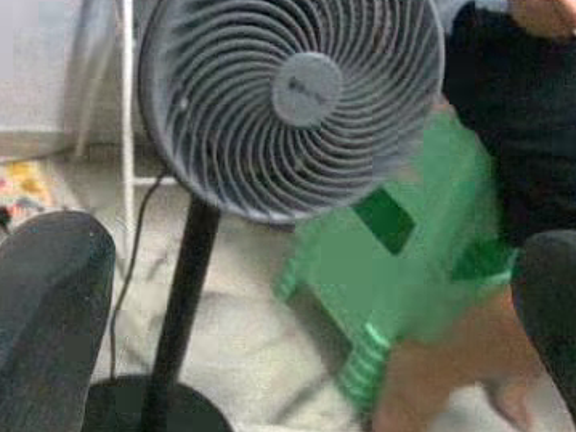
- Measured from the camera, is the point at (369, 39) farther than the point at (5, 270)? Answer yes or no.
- Yes
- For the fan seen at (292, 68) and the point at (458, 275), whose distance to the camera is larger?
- The point at (458, 275)
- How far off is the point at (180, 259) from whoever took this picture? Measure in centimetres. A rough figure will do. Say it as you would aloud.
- Seventy-seven centimetres
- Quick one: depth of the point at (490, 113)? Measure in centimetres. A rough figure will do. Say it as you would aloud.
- Ninety centimetres
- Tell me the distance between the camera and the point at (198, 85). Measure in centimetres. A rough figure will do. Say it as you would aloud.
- Fifty-two centimetres
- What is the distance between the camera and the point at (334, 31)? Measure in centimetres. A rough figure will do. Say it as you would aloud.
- Fifty-three centimetres
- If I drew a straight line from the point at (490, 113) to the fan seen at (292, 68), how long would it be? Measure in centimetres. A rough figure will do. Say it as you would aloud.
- Forty-seven centimetres
